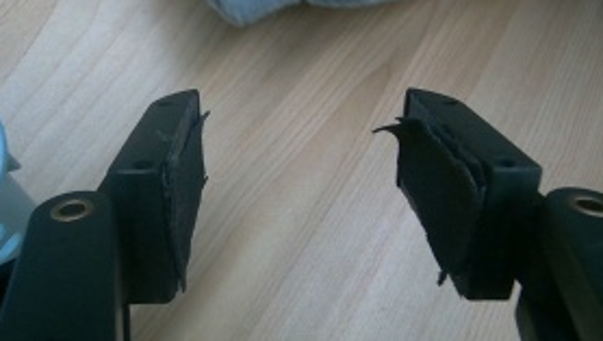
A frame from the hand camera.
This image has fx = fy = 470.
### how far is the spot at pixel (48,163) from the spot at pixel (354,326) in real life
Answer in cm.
Approximately 12.6 cm

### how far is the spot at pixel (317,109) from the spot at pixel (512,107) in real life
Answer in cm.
Approximately 9.5 cm

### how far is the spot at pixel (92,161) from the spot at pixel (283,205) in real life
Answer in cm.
Approximately 7.3 cm

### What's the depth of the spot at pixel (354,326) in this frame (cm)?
Approximately 17.7 cm

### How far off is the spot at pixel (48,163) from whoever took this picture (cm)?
Approximately 16.6 cm

